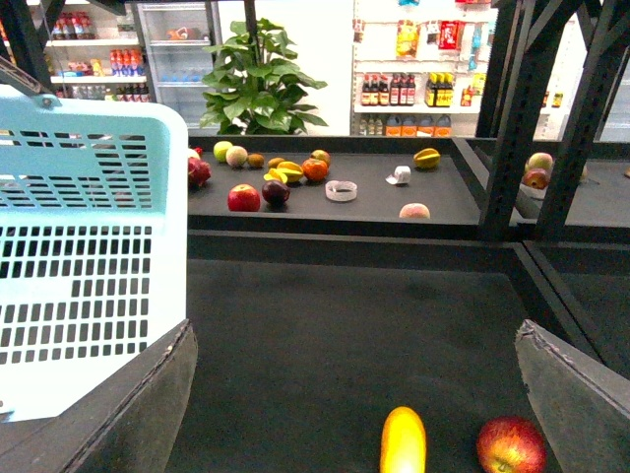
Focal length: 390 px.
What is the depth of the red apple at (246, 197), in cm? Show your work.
Real size ≈ 9.2 cm
Edges: (227, 197), (261, 197)
Size in the image = 261 - 227 = 34 px
Depth = focal length × real size / size in the image = 390 × 9.2 / 34 = 105.5 cm
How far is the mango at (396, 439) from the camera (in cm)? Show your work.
Real size ≈ 5.5 cm
Edges: (381, 439), (425, 439)
Size in the image = 425 - 381 = 44 px
Depth = focal length × real size / size in the image = 390 × 5.5 / 44 = 48.8 cm
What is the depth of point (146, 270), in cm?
49.3
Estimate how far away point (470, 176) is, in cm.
123.6
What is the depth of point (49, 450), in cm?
6.0
